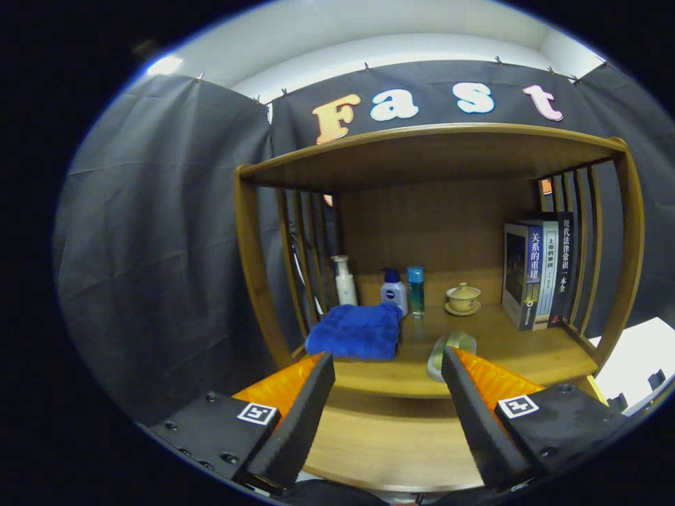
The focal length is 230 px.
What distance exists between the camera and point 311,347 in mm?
390

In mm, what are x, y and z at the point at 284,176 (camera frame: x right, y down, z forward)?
(-97, -150, 364)

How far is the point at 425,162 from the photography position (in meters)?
0.348

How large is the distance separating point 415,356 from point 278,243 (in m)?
0.836

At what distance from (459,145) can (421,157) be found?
2.99 inches

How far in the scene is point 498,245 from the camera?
47.1 cm

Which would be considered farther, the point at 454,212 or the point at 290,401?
the point at 454,212

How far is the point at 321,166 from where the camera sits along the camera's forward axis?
341 mm

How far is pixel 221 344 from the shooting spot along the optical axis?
752 millimetres

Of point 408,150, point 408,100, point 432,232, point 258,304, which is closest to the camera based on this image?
point 408,150

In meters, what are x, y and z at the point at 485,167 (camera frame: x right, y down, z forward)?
(0.288, -0.205, 0.355)

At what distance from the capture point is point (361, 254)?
0.649 meters

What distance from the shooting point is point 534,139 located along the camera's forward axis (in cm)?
17.3

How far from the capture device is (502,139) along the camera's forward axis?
0.652ft

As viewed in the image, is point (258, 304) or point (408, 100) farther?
point (408, 100)

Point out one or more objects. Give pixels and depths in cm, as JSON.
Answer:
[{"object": "fluffy blue towel", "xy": [355, 332], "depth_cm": 39.6}, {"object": "smooth wooden countertop", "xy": [534, 355], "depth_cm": 23.2}]

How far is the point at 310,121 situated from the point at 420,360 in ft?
4.474

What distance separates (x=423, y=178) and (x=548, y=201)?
0.326m
